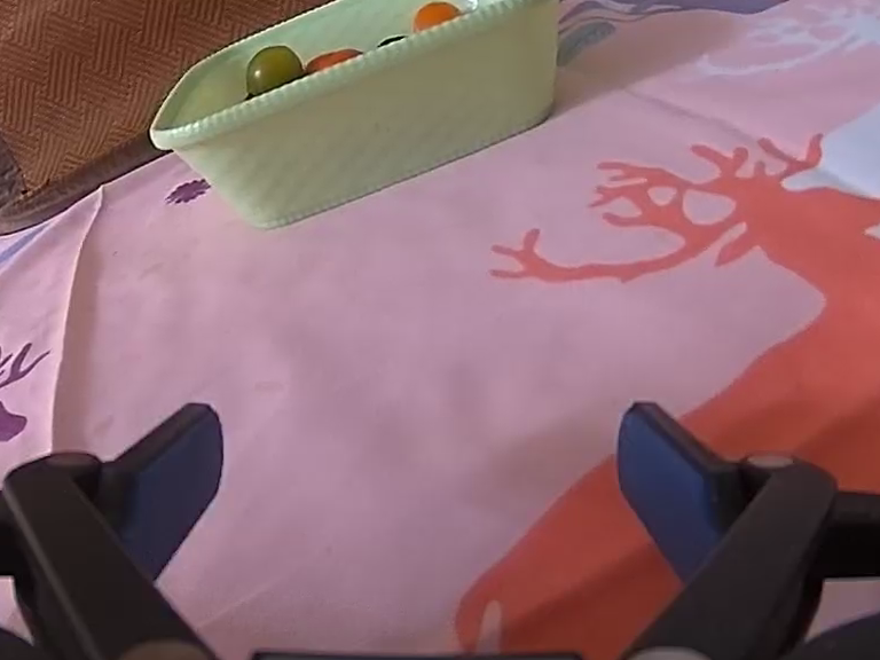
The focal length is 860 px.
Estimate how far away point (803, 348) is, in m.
0.177
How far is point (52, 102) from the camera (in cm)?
56.8
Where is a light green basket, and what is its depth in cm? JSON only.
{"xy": [375, 120], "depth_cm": 30.6}
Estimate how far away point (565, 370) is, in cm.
20.1
